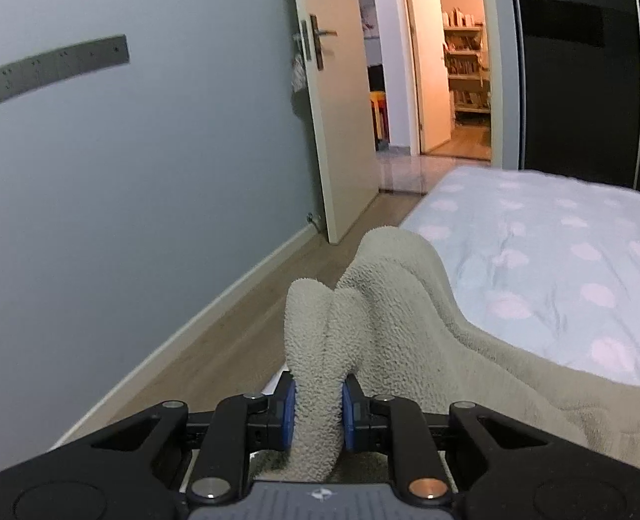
Question: For the log: distance between the open door at (338, 109) and the grey wall at (96, 183)? Write numbers in words.
Answer: fifty inches

Question: What is the depth value of the grey wall at (96, 183)? Write numbers in words.
Answer: thirty-seven inches

Question: Between the bed at (567, 258) and the surface at (185, 307), how far is it? Write numbers in words.
Answer: forty-eight inches

Question: From where this photo was taken, how far away is the open door at (338, 109)? Write numbers in words.
Answer: seventy-one inches

Question: How far from the camera would you say the surface at (281, 167) is? Write numbers in words.
Answer: sixty-five inches

